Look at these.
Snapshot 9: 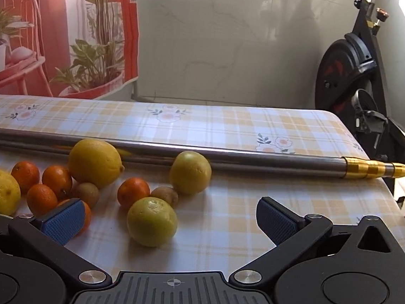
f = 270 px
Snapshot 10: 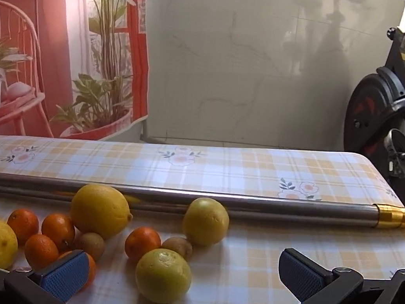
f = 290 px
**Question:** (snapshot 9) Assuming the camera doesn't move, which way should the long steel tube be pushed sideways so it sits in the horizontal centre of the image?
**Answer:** Right.

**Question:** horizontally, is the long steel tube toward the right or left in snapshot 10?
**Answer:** Left.

